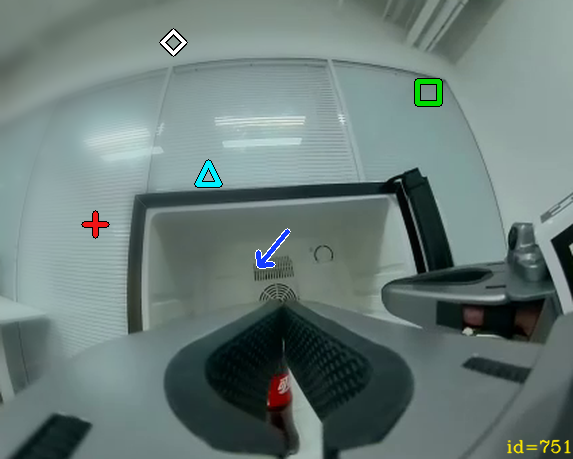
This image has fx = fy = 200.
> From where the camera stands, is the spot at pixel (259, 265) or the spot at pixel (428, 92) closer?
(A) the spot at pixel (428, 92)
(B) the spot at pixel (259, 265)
(B)
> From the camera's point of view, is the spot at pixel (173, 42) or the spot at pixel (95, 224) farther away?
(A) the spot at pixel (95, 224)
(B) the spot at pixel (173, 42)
(B)
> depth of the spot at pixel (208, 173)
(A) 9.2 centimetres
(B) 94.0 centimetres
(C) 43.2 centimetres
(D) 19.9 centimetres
(B)
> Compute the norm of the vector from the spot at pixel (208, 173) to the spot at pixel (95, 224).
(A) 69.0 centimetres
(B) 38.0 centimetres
(A)
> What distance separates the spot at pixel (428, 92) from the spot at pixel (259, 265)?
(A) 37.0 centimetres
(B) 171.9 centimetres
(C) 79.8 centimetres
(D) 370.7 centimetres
(B)
